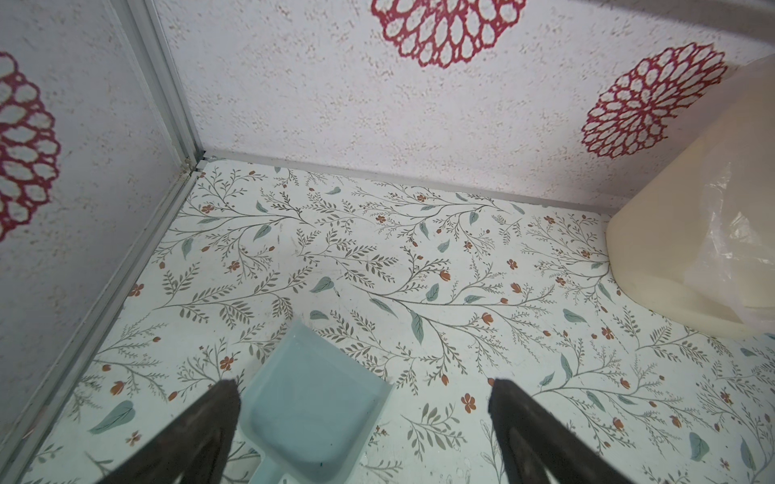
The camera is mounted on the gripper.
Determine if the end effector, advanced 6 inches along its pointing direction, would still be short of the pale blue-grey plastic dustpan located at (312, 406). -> no
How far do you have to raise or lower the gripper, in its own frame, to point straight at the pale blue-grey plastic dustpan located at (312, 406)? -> down: 6.7 inches
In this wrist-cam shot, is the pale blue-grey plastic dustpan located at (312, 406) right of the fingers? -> no
